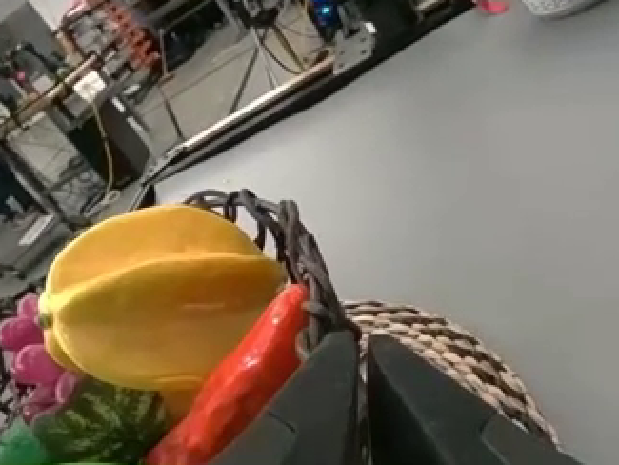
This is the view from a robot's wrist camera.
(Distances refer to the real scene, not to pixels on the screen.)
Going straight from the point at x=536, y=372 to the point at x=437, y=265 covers 84 millimeters.
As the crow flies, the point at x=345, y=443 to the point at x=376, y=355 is 30 millimeters.
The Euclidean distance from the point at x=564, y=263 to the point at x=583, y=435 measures 78 millimeters.
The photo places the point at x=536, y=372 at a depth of 220 millimeters.
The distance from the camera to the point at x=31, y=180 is 3872 millimeters.
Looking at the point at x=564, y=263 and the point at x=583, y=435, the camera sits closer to the point at x=583, y=435.
